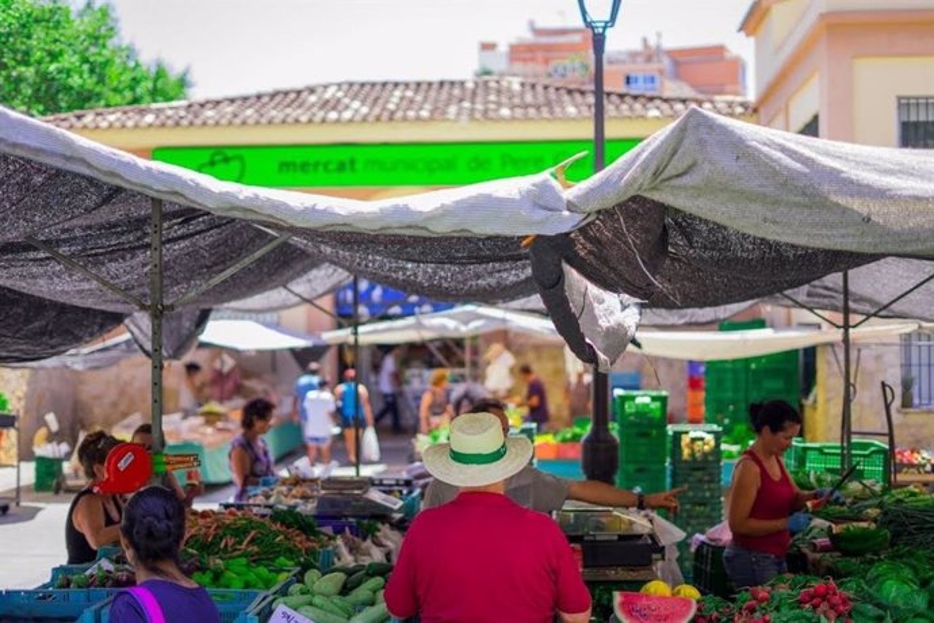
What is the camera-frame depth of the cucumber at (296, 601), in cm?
576.6
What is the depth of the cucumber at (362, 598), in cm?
604.3
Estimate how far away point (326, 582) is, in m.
6.121
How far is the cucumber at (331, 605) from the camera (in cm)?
578.5
